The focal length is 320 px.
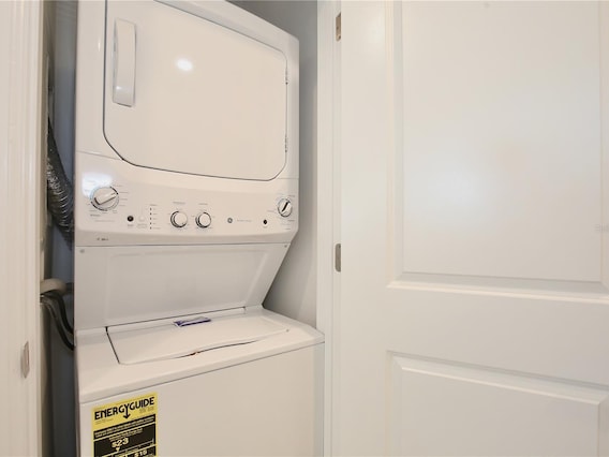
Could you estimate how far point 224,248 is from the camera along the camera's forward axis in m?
1.29

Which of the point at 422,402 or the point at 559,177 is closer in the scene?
the point at 559,177

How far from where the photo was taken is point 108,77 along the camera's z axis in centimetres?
98

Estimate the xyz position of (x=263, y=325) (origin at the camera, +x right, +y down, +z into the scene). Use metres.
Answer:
(-0.18, 0.41, 1.34)

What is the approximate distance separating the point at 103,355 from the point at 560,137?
1.45m

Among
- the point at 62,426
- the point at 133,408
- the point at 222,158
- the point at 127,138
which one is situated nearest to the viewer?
the point at 133,408

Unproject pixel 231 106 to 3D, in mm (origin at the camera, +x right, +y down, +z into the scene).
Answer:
(-288, -473, 1237)

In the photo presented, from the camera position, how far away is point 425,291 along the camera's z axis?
3.45ft

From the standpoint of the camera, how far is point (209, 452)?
0.96 metres

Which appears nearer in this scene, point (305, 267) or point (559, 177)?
point (559, 177)

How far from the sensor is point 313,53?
59.8 inches

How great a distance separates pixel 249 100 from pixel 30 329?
1.03m

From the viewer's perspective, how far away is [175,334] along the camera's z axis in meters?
1.17

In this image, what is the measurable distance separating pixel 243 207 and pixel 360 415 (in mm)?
874

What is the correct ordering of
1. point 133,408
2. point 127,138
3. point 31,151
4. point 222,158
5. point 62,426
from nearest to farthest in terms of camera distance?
point 31,151 → point 133,408 → point 127,138 → point 222,158 → point 62,426

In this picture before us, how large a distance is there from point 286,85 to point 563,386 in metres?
1.41

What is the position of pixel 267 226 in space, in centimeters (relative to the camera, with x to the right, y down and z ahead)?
(-16, -1, 133)

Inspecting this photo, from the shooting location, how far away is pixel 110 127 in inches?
38.4

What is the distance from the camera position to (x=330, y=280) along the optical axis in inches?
52.6

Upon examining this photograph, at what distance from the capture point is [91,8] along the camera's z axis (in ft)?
3.12

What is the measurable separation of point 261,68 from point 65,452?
1919 mm

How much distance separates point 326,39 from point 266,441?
1551mm
